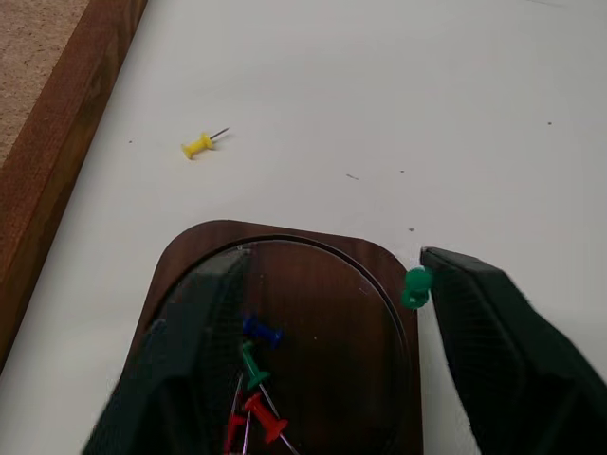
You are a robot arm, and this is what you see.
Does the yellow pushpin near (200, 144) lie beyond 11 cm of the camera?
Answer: yes
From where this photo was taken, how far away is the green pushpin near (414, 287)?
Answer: around 10.5 cm
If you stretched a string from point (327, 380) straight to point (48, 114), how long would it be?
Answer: around 15.0 cm
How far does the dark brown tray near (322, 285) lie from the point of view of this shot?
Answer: around 13.7 cm
